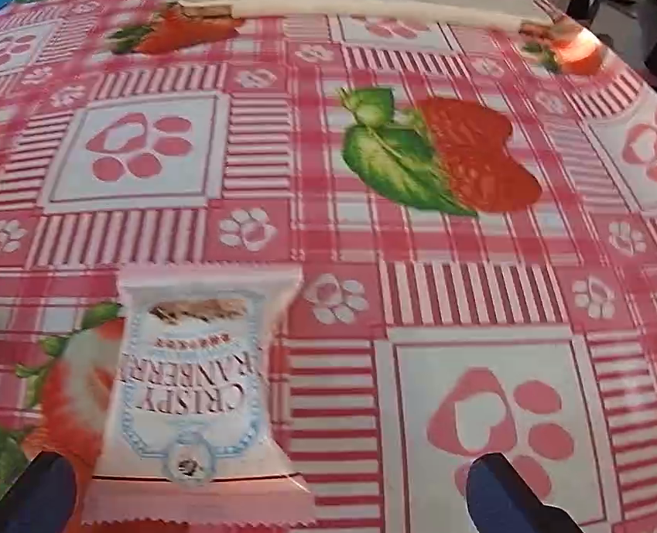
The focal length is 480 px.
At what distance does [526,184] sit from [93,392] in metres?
0.180

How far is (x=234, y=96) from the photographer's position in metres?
0.205

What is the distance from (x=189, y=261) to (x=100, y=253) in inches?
1.31

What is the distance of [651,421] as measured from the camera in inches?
5.14

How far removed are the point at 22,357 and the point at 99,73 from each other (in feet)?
0.526

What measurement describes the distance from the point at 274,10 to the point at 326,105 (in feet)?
0.328

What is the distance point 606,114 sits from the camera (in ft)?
0.735

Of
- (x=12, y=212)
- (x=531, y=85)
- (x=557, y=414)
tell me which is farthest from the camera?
(x=531, y=85)

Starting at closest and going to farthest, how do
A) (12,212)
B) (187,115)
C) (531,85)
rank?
(12,212), (187,115), (531,85)

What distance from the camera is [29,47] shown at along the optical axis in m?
0.240

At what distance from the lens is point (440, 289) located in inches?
6.06

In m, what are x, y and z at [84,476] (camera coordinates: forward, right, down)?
(0.110, -0.067, 0.058)

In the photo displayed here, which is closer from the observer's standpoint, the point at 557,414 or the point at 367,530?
the point at 367,530

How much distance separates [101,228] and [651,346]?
20.7cm

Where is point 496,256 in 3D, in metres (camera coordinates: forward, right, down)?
(0.164, 0.060, -0.005)

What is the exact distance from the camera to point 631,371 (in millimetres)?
141

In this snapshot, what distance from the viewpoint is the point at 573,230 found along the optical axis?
0.575 feet

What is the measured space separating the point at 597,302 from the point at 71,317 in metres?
0.183

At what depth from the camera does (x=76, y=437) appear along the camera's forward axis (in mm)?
116

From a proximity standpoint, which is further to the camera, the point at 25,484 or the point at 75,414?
the point at 75,414

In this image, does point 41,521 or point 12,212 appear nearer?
point 41,521

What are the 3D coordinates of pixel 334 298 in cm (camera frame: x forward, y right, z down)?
(15.0, 0.2, 1.0)

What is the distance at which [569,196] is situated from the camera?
18.7 centimetres
